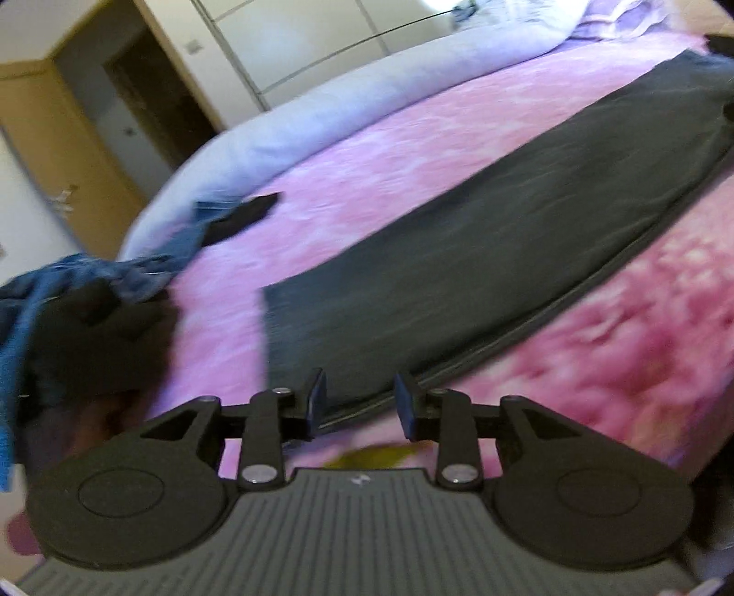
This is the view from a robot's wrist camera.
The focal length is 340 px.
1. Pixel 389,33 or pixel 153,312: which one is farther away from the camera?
pixel 389,33
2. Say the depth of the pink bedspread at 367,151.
about 582 millimeters
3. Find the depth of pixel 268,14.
about 1169 millimeters
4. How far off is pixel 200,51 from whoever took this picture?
about 1169 millimeters
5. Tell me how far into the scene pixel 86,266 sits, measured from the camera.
about 292 millimeters
